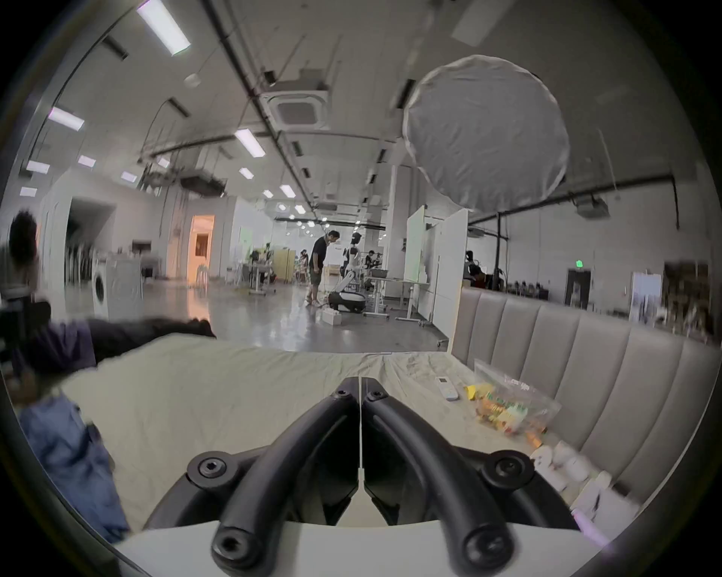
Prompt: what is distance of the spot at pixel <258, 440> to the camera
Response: Estimated at 38.6 centimetres.

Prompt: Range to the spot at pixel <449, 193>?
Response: About 101.6 centimetres from the camera.

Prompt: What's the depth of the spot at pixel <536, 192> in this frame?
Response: It's roughly 72.3 centimetres from the lens.

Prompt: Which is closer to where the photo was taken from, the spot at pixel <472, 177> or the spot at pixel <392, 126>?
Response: The spot at pixel <472, 177> is nearer.

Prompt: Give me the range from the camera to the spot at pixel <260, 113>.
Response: Somewhere near 266.4 centimetres.

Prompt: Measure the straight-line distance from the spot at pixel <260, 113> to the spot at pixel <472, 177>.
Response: approx 391.3 centimetres

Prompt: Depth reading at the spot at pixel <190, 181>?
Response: That's 455.3 centimetres.

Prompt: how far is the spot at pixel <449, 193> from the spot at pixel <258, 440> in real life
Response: approx 129.7 centimetres

